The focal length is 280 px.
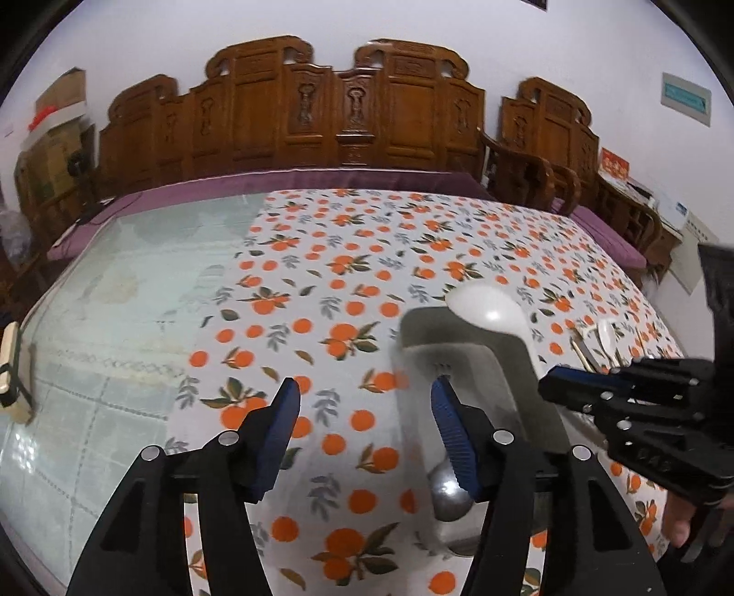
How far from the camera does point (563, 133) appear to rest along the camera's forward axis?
1.002m

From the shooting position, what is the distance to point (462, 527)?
16.1cm

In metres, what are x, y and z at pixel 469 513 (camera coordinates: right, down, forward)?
(0.080, 0.158, 0.168)

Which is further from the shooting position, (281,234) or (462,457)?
(281,234)

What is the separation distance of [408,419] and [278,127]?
126.4 cm

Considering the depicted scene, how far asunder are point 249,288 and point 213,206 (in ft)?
1.137

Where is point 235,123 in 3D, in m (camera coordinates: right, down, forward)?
(-0.596, -0.855, 0.966)

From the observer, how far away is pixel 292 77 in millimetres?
885

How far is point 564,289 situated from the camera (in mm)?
390

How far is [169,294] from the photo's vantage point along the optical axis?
332mm

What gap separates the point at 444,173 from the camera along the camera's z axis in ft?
3.663

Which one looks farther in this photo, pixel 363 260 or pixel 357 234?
pixel 357 234

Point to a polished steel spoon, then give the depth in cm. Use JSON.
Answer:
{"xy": [447, 491], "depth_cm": 17.9}

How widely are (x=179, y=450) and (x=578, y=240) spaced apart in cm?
84.5

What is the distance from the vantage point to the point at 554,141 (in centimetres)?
103.5

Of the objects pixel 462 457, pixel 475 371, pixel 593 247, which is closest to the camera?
pixel 462 457

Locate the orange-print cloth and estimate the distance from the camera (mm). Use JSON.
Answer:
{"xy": [349, 257], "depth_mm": 402}

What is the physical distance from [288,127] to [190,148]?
508 millimetres

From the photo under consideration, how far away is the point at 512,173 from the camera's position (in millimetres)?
848
